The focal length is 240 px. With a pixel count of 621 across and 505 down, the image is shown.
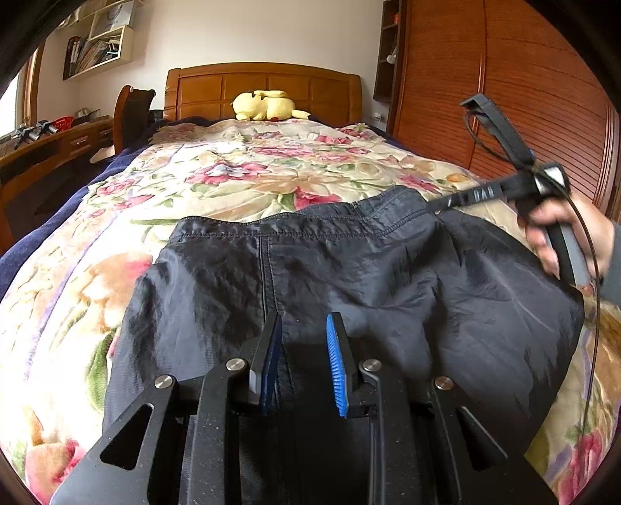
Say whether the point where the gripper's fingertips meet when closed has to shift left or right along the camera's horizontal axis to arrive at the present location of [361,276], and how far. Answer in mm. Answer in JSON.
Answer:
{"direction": "right", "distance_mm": 42}

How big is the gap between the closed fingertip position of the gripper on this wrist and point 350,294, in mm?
45

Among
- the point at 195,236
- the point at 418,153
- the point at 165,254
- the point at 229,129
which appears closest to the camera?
the point at 165,254

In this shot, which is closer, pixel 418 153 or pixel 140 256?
pixel 140 256

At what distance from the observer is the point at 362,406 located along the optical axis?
0.065 metres

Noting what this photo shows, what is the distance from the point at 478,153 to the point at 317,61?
1.268m

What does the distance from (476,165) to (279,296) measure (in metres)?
1.113

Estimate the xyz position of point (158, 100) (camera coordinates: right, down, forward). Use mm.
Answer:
(-1004, -1105, 1137)

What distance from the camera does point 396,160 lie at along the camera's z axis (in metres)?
0.783

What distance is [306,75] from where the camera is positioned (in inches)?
50.39

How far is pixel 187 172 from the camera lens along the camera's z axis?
0.519 m

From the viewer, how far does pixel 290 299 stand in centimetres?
15.2

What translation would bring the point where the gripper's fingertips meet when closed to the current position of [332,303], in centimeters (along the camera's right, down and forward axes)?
(1.8, -0.8, 2.2)

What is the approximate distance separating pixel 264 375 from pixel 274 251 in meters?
0.123

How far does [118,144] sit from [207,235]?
97.6 cm

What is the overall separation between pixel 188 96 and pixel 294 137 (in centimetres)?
84.8

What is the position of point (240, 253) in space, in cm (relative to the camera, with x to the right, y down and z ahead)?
(-4.9, -0.7, 17.6)

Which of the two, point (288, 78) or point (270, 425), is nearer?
point (270, 425)

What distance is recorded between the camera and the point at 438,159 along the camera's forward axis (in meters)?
1.025

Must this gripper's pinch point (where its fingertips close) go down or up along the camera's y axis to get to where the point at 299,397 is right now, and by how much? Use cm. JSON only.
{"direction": "down", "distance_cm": 3.0}

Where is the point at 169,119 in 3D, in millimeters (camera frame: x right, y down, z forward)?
(-873, -910, 1156)

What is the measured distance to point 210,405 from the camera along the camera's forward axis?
2.23 inches

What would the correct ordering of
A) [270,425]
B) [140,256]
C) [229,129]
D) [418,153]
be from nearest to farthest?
[270,425] < [140,256] < [229,129] < [418,153]

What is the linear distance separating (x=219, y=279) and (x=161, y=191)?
1.283ft

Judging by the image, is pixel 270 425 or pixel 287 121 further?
pixel 287 121

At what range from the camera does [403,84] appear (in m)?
1.112

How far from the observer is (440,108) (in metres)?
0.916
